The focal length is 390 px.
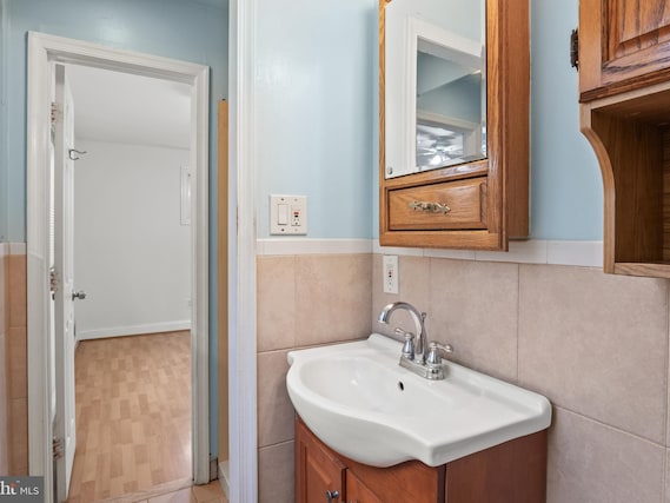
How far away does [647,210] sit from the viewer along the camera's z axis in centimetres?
66

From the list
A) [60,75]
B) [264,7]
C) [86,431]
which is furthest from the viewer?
[86,431]

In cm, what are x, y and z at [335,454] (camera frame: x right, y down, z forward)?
(0, 50, 97)

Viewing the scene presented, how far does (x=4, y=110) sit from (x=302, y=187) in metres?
1.26

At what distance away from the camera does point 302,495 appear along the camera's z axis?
116 centimetres

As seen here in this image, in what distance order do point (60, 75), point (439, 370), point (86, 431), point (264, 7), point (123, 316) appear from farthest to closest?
1. point (123, 316)
2. point (86, 431)
3. point (60, 75)
4. point (264, 7)
5. point (439, 370)

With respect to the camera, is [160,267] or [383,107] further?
[160,267]

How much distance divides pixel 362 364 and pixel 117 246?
4352mm

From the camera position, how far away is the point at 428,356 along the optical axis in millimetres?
1032

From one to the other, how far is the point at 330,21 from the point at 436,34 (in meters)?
0.43

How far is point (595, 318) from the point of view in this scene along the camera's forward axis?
0.75 meters

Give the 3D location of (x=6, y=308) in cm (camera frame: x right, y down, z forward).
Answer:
(-125, 21, 150)

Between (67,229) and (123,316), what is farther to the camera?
(123,316)

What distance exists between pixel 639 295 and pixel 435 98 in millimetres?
672

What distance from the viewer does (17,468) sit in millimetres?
1546

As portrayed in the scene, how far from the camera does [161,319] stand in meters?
4.90

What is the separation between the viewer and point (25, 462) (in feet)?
5.14

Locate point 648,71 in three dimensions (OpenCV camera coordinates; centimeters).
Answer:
(42, -24, 52)

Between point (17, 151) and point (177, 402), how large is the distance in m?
2.00

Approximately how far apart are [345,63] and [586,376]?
1156 millimetres

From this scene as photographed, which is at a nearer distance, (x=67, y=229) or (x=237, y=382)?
(x=237, y=382)

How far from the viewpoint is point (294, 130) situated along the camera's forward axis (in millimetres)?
1265

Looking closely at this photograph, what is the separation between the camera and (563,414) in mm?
802
